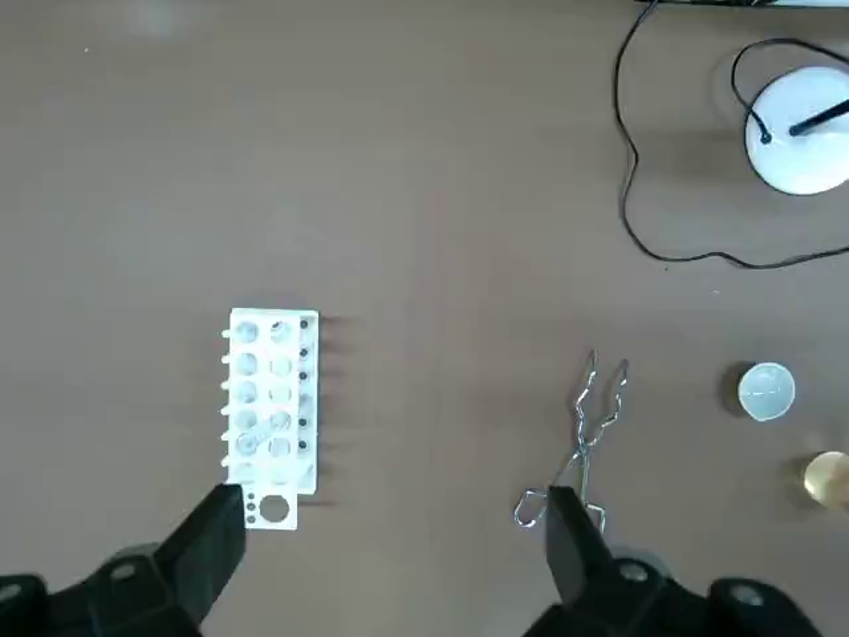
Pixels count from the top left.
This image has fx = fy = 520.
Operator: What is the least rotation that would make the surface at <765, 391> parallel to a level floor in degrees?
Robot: 1
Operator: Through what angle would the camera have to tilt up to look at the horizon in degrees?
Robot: 86
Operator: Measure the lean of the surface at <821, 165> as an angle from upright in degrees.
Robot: 74
